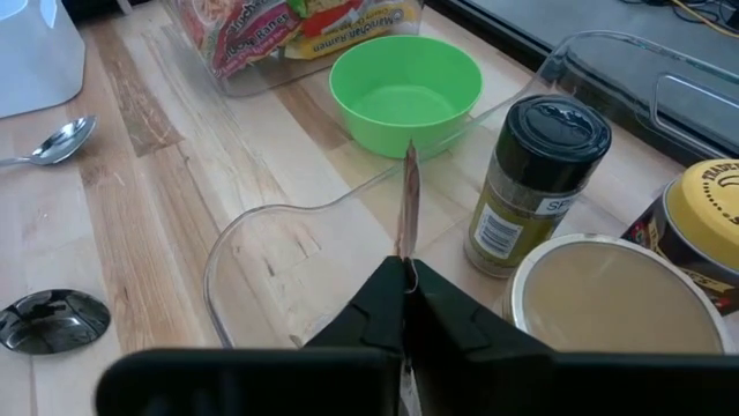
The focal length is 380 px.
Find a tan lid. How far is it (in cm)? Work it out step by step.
Pixel: (613, 306)
Edges: (509, 292), (705, 294)
Span in the image = sqrt((705 - 509)^2 + (294 - 292)^2) = 196 px
True span: about 5.5 cm
Depth = focal length * true span / span in the image = 380 * 5.5 / 196 = 10.7 cm
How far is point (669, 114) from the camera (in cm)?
29.8
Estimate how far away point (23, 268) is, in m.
0.251
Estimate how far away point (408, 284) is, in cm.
8.7
